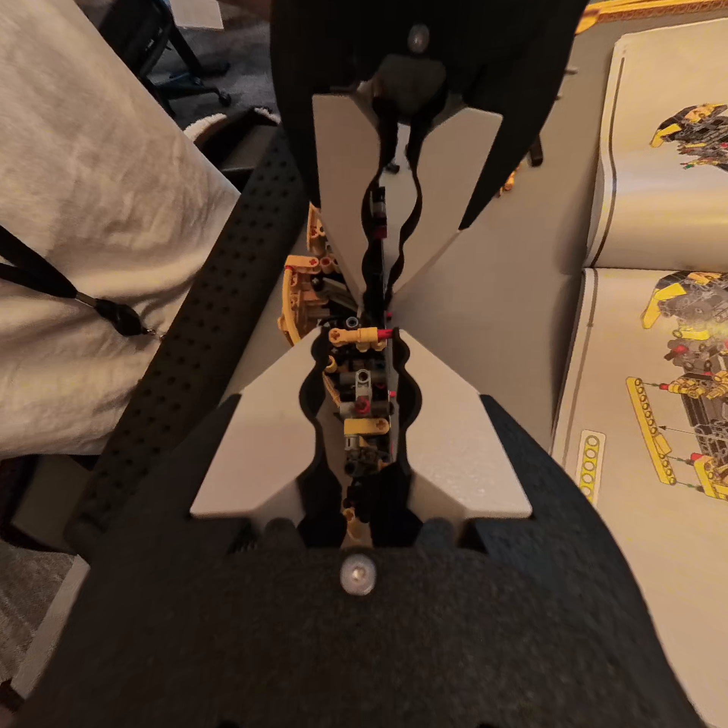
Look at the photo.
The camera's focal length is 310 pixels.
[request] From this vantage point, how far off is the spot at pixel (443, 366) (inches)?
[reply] about 4.1 inches
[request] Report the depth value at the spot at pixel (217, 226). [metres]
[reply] about 0.374 metres
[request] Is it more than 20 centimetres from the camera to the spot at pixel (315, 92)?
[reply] no
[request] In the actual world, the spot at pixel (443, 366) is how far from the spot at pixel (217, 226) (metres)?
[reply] about 0.379 metres
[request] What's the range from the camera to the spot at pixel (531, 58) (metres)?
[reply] about 0.092 metres
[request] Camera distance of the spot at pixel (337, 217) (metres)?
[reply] about 0.135 metres
